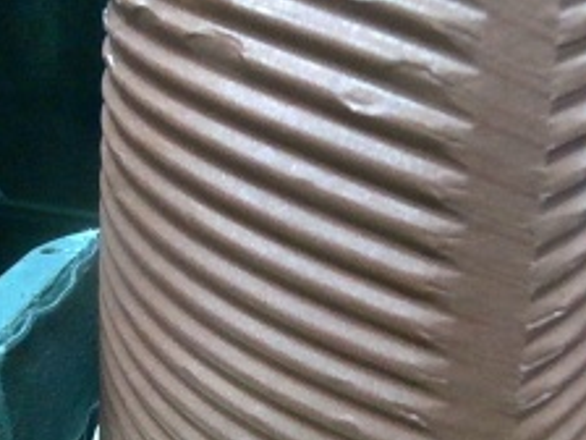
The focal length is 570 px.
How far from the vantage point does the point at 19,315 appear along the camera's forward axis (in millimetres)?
69

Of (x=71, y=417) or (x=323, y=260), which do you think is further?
(x=71, y=417)

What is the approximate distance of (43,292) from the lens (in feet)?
0.241

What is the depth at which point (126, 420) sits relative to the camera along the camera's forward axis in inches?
2.64

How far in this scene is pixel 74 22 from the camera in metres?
1.245

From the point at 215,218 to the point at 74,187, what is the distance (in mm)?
1342

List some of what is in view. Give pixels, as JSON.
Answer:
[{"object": "ribbed cup", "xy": [372, 229]}]

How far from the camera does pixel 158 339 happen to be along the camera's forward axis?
0.061 m

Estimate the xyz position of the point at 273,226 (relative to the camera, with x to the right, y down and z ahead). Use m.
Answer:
(-0.002, 0.001, 0.053)

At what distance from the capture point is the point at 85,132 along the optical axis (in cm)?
127.6

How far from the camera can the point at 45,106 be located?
127.2cm

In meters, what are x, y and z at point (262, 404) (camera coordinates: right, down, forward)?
(-0.003, 0.018, 0.056)

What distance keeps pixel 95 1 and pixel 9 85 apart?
0.269 meters

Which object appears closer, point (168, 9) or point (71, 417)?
point (168, 9)

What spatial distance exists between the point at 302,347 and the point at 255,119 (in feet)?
0.071

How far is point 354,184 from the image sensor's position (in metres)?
0.050
